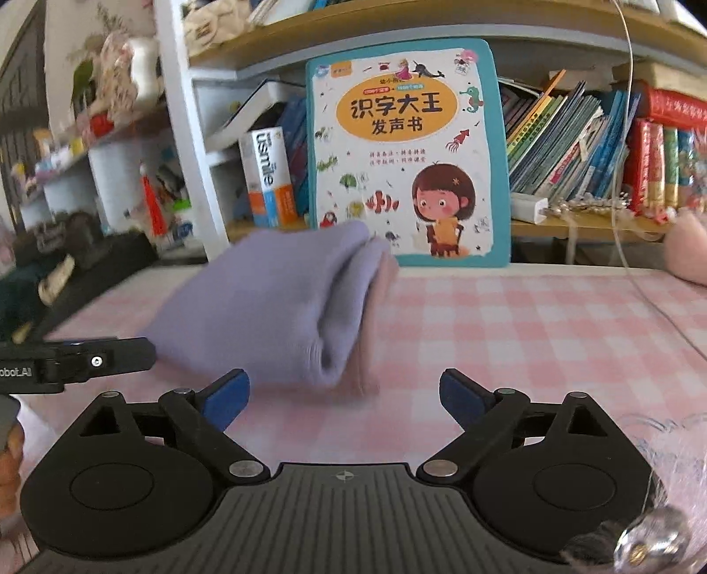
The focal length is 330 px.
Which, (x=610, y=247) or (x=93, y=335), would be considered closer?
(x=610, y=247)

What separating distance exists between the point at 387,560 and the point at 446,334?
233 millimetres

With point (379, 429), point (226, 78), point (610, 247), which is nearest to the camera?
point (379, 429)

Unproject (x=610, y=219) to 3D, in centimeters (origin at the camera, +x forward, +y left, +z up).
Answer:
(31.1, -34.4, 9.6)

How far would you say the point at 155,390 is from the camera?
0.241m

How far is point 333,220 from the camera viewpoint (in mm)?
403

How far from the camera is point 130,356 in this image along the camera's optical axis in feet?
0.465

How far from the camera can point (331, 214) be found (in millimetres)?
402

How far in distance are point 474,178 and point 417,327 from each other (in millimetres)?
189

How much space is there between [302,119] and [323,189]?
0.463 ft

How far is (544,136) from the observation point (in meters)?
0.337

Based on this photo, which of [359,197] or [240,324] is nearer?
[240,324]

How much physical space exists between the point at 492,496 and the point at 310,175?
0.411 m

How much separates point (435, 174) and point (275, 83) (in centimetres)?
26.8

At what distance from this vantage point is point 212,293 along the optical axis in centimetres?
26.4

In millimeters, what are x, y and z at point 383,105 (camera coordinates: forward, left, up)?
(351, -50, 227)

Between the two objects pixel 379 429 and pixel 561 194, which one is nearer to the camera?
pixel 379 429

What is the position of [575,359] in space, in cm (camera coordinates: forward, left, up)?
(19.5, -17.0, -4.8)

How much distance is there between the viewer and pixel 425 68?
0.322 m

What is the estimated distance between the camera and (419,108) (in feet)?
1.106

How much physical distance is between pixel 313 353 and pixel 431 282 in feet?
0.667

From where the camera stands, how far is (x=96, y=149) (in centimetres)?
59.1

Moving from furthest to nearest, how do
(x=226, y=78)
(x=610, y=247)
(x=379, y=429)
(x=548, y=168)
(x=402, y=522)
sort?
(x=226, y=78), (x=548, y=168), (x=610, y=247), (x=379, y=429), (x=402, y=522)
